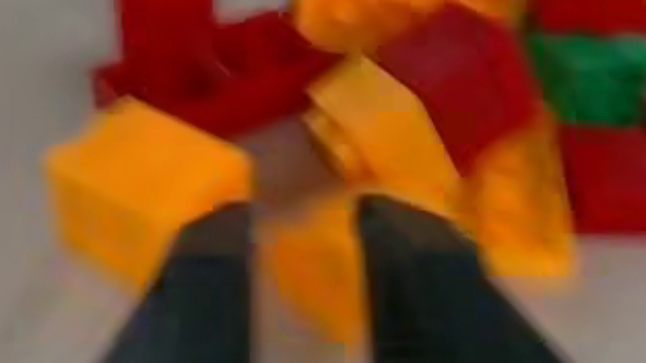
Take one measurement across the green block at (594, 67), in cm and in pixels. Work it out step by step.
Physical size ≈ 2.6 cm
Opposite edges: (593, 124), (595, 35)
Size in pixels = sqrt((595 - 593)^2 + (124 - 35)^2) = 89 px
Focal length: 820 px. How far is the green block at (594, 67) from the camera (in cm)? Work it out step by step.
Distance from the camera = focal length * physical size / size in pixels = 820 * 2.6 / 89 = 24.0 cm
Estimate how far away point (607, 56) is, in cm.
22.7
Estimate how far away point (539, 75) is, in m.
0.235
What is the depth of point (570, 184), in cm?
21.4
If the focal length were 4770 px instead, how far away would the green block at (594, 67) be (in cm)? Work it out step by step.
Distance from the camera = focal length * physical size / size in pixels = 4770 * 2.6 / 89 = 139.3 cm
